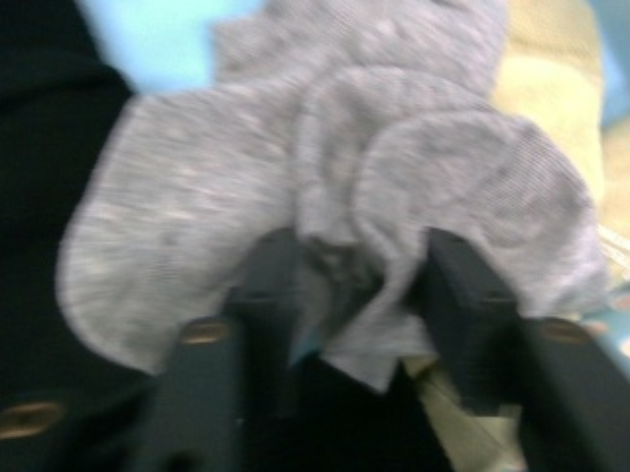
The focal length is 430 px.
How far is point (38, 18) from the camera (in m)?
0.103
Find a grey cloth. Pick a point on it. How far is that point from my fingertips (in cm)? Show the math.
Where the fingertips would meet: pixel (355, 264), depth: about 11.4 cm
Grey cloth: pixel (345, 142), depth: about 9.6 cm
Forward = object depth - fingertip depth = 9.6 - 11.4 = -1.8 cm
Right of the fingertips: about -0.4 cm
Down from the fingertips: about -2.8 cm
Total distance = sqrt(forward^2 + right^2 + down^2) = sqrt((-1.8)^2 + (-0.4)^2 + (-2.8)^2) = 3.4 cm
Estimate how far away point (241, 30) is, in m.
0.120
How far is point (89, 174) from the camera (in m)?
0.102
